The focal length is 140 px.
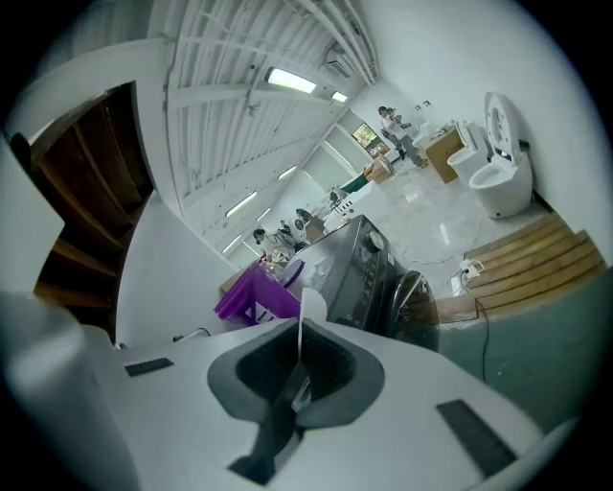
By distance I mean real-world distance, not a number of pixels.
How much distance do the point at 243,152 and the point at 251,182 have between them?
1.384m

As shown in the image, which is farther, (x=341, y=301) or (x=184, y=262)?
(x=184, y=262)

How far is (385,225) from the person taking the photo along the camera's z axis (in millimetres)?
2422

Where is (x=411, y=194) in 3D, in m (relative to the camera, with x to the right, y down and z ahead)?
(2.098, -1.063, 2.301)

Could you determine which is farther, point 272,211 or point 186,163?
point 272,211

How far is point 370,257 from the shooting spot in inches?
14.25

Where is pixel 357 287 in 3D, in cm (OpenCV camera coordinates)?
(12.2, 8.3, 30.1)

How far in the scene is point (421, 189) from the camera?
2.101m

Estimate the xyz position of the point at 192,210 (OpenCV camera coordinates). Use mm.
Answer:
(-2090, -741, 2317)

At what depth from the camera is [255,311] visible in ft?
0.886

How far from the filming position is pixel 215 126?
1.356 meters

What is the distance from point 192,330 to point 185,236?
99.1 cm

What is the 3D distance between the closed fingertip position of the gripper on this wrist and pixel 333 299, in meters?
0.181

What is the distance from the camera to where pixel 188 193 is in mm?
1926

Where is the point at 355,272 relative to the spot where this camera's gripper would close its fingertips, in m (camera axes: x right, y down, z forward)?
(0.129, 0.000, 0.209)

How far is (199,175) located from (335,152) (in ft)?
14.997

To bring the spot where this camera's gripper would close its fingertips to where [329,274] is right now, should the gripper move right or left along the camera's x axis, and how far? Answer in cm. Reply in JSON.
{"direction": "right", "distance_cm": 7.4}

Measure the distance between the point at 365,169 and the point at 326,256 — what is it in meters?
5.073

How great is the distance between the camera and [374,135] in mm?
3860

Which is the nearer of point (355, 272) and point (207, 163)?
point (355, 272)

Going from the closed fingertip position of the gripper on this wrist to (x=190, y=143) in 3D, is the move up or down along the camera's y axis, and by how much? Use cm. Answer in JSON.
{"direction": "up", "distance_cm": 133.7}

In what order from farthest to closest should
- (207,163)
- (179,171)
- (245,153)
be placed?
(245,153) → (207,163) → (179,171)

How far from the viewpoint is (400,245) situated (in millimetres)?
1812

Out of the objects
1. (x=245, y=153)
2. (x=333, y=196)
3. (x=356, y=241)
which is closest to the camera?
(x=356, y=241)

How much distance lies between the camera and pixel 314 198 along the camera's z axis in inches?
214.93

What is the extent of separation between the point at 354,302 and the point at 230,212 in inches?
150.07

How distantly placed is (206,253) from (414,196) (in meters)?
3.377
